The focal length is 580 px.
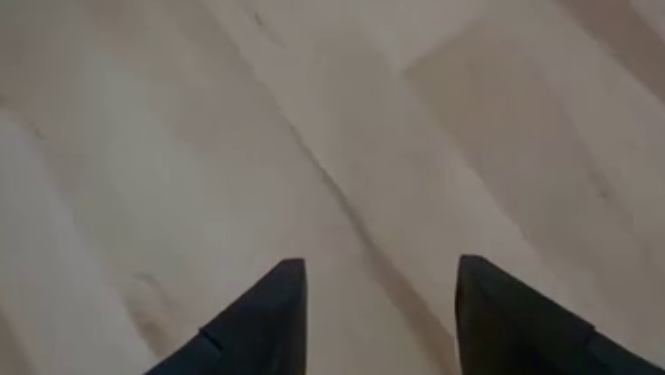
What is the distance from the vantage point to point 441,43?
22.9 centimetres

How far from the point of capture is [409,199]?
0.719 ft

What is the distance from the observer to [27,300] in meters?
0.22

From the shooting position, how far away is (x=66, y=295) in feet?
0.72

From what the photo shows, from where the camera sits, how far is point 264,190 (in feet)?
0.73

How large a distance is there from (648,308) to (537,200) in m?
0.05

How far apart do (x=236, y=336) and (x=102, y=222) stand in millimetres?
169

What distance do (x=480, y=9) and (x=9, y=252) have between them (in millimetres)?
208

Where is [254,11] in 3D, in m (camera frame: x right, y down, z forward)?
(-0.032, -0.072, 0.235)

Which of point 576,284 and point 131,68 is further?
point 131,68

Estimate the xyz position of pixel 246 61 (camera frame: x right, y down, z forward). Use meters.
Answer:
(-0.035, -0.050, 0.231)

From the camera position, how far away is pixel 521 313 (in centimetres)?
8.1

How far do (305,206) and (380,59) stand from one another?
65 mm

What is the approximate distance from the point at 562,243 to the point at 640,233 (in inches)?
1.13

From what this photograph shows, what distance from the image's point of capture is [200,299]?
0.22 m

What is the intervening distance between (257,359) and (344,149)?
16.2 cm

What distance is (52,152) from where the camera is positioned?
0.23 m

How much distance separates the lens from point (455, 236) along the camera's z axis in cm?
21.6

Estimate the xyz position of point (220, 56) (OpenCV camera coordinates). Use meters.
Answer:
(-0.045, -0.053, 0.232)
